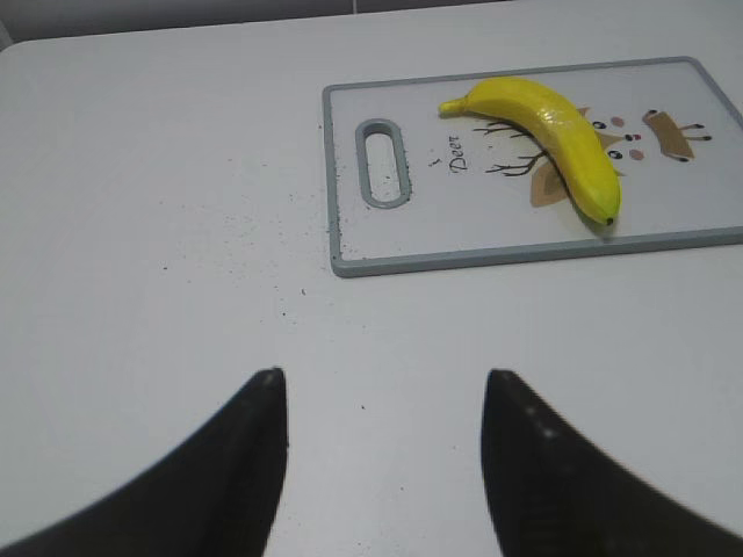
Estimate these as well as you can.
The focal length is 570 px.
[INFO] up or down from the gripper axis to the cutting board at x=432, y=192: down
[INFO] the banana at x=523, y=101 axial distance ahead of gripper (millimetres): 393
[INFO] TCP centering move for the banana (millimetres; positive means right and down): [119, -31]
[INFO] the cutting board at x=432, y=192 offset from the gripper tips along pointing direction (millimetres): 349
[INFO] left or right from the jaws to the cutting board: right
